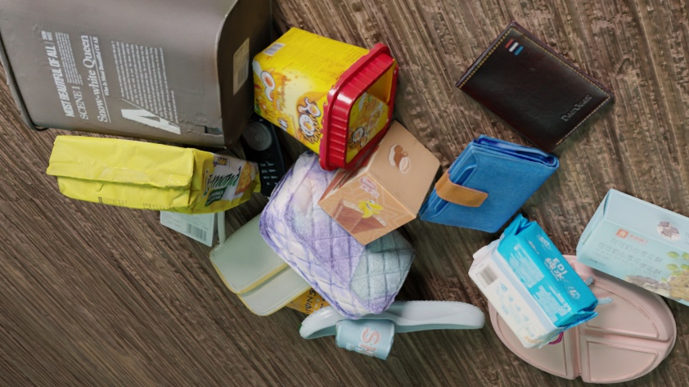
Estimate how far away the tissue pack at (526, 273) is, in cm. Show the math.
Opposite edges: (514, 217), (594, 317)
Physical size parallel to the image plane ~ 14.6 cm
Apparent size = sqrt((594 - 514)**2 + (317 - 217)**2) = 128 px
Focal length ~ 750 px
Distance from the camera = focal length * physical size / apparent size = 750 * 14.6 / 128 = 85.5 cm
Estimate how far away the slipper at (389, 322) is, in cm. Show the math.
Opposite edges: (299, 333), (485, 320)
Physical size parallel to the image plane ~ 24.6 cm
Apparent size = sqrt((485 - 299)**2 + (333 - 320)**2) = 186 px
Distance from the camera = focal length * physical size / apparent size = 750 * 24.6 / 186 = 99.2 cm
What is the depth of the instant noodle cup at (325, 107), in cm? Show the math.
Opposite edges: (253, 96), (395, 96)
Physical size parallel to the image plane ~ 14.7 cm
Apparent size = 395 - 253 = 142 px
Distance from the camera = focal length * physical size / apparent size = 750 * 14.7 / 142 = 77.6 cm
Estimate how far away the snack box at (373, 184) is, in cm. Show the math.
Opposite edges: (343, 228), (425, 146)
Physical size parallel to the image plane ~ 13.1 cm
Apparent size = sqrt((425 - 343)**2 + (228 - 146)**2) = 116 px
Distance from the camera = focal length * physical size / apparent size = 750 * 13.1 / 116 = 84.7 cm
